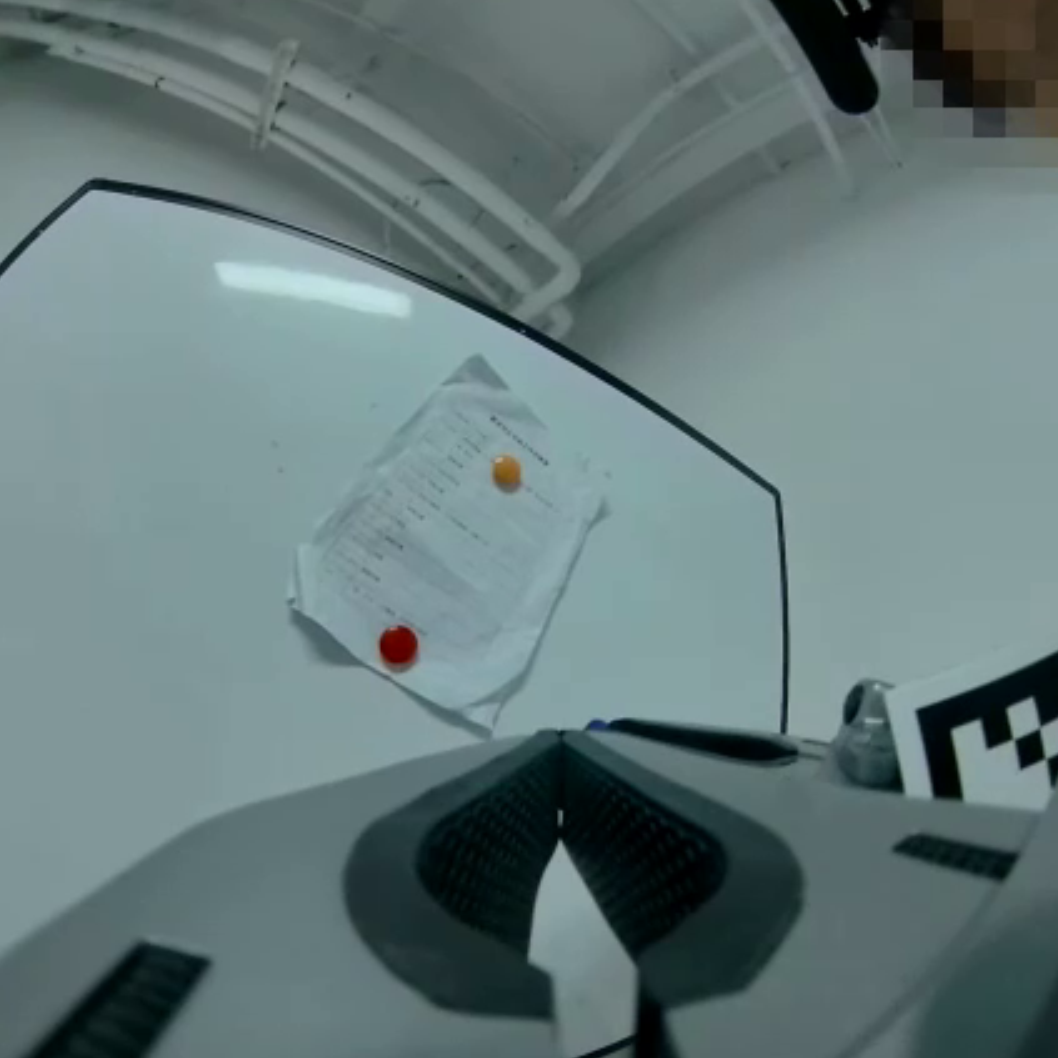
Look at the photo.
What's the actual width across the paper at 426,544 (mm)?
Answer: 204 millimeters
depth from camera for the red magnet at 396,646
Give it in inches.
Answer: 10.7 inches
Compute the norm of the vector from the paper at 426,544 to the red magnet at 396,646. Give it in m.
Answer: 0.089 meters
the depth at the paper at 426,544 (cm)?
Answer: 31.1 centimeters
